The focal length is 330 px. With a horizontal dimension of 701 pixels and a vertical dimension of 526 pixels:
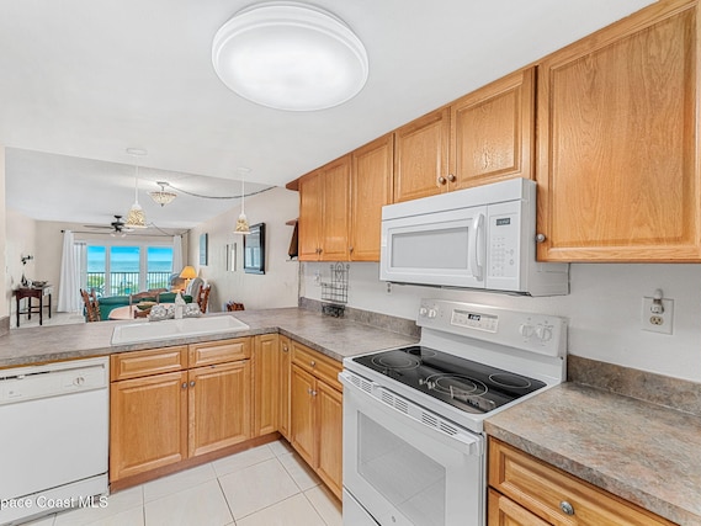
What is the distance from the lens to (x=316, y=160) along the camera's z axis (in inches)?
93.1

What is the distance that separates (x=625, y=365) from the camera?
1274mm

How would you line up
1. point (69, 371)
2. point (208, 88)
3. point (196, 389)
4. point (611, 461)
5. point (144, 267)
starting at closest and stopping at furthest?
point (611, 461)
point (208, 88)
point (69, 371)
point (196, 389)
point (144, 267)

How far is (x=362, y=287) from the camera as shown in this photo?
2.51m

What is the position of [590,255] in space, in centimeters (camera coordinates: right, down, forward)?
(79, -2, 113)

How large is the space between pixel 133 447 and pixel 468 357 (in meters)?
1.96

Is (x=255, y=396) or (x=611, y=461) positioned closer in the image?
(x=611, y=461)

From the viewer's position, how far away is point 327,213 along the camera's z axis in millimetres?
2447

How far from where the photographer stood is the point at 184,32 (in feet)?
3.40

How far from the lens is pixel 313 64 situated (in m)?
1.03

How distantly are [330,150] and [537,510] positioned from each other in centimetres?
200

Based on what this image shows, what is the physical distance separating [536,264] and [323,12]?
1.11 metres

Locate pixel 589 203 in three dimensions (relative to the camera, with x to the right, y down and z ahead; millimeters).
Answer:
(790, -196, 1133)

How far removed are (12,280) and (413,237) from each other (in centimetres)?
773

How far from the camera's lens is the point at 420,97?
1501 millimetres

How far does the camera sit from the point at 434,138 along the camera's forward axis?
5.40 feet

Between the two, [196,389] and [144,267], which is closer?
[196,389]

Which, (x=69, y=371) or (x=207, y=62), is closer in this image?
(x=207, y=62)

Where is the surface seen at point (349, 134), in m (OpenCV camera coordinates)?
(-0.01, -0.74, 1.91)

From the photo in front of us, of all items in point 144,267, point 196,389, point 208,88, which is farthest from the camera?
point 144,267

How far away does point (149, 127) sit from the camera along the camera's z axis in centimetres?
174

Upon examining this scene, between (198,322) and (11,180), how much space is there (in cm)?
304

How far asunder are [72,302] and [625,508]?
9.66 m
